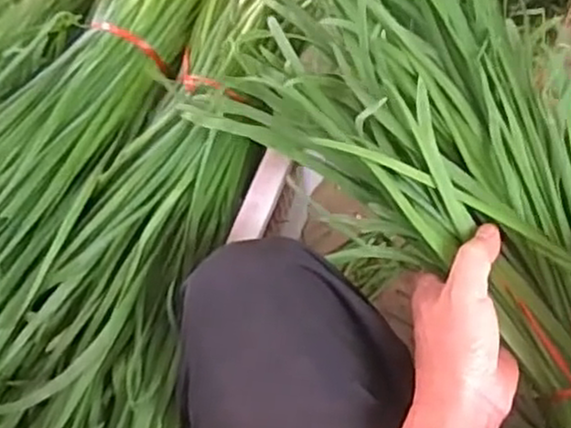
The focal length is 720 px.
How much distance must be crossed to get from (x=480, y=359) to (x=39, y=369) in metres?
0.302

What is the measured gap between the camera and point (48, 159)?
0.568m

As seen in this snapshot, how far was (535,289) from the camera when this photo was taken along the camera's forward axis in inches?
19.17

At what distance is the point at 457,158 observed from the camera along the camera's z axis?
1.633 feet

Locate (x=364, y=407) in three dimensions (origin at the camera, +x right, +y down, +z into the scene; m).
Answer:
(0.052, 0.125, 0.462)

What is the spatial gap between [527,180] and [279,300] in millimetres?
190

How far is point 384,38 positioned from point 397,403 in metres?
0.251

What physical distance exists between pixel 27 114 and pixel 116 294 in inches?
6.35

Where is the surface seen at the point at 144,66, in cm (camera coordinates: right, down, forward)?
(-11.7, -12.5, 62.7)

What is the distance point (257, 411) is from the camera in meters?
0.449

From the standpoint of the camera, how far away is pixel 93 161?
579 mm

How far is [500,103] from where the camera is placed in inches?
19.48

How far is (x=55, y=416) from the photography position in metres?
0.494

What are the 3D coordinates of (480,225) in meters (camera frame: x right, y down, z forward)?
(0.138, 0.008, 0.494)

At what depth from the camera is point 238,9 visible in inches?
24.79

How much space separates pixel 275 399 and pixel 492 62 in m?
0.277

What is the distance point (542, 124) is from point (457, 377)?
18.9 cm

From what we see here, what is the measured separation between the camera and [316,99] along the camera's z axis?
0.519 metres
